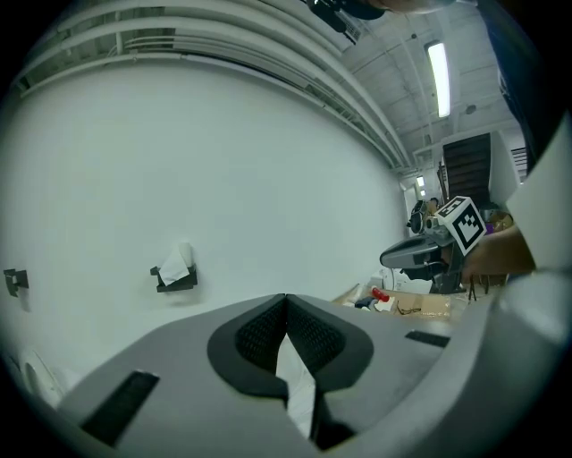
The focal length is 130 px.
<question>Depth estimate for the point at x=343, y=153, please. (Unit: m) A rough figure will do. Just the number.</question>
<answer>1.33</answer>
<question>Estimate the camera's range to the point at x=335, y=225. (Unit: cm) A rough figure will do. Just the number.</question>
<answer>108</answer>
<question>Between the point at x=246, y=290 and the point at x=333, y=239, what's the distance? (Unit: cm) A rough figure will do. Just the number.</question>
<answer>75</answer>
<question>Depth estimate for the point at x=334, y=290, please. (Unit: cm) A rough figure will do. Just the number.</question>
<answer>101</answer>
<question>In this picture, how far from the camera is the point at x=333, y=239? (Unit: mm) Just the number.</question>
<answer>1049</answer>
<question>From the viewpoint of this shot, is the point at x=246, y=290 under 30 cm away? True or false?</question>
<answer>False.</answer>
